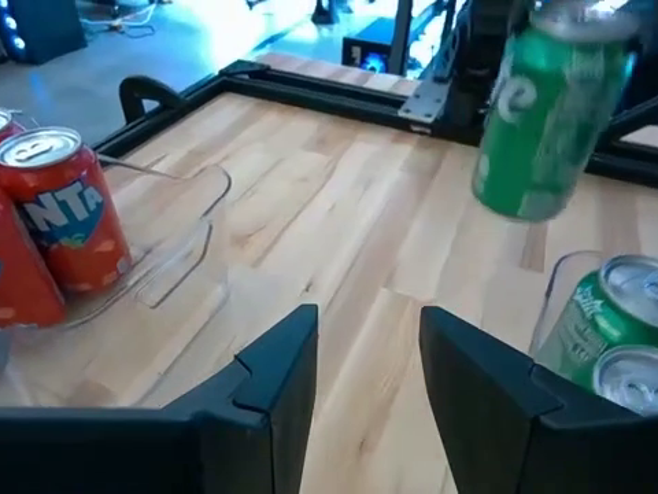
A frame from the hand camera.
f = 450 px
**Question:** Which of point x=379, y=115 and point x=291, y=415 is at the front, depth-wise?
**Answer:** Point x=291, y=415

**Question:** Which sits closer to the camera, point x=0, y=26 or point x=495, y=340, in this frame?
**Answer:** Point x=495, y=340

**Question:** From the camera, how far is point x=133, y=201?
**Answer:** 18.8 inches

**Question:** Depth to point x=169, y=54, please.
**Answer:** 138.0 inches

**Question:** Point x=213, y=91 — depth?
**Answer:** 27.0 inches

